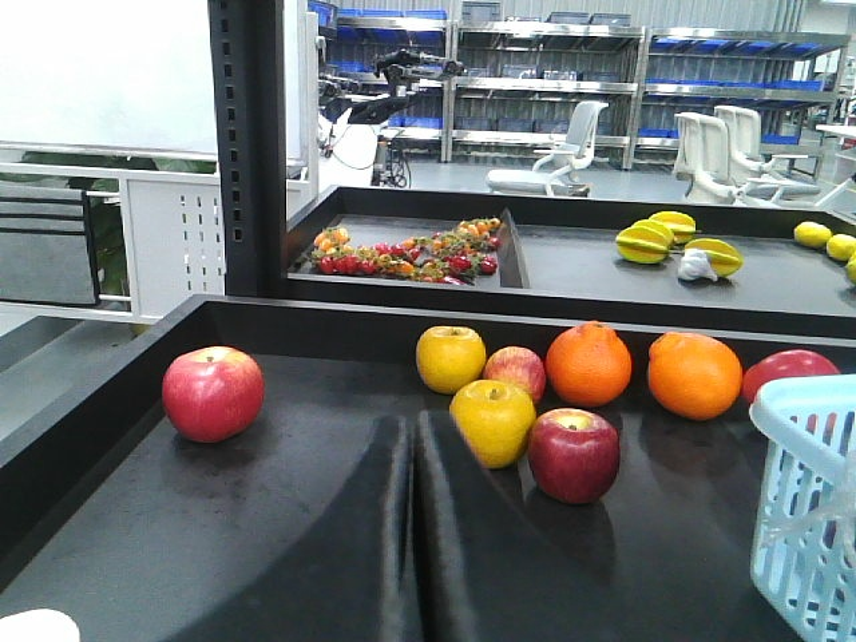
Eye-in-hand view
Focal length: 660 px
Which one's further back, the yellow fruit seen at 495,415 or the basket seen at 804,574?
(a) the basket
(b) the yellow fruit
b
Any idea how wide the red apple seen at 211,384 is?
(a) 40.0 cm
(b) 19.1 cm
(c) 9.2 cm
c
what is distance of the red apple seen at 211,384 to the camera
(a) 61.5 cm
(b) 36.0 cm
a
